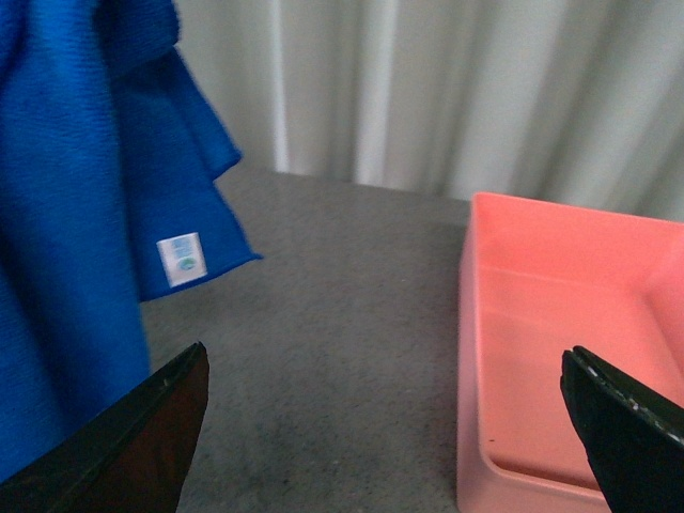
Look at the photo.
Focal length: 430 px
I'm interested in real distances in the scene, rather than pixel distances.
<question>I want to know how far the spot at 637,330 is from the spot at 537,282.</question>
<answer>11.7 cm</answer>
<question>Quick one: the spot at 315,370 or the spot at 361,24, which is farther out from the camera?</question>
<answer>The spot at 361,24</answer>
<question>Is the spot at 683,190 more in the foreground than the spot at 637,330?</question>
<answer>Nope</answer>
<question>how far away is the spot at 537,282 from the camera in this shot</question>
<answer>52.9 cm</answer>
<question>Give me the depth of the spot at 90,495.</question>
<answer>6.0 cm</answer>
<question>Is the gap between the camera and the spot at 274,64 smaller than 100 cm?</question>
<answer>Yep</answer>
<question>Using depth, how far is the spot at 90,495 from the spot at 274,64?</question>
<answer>63.2 cm</answer>
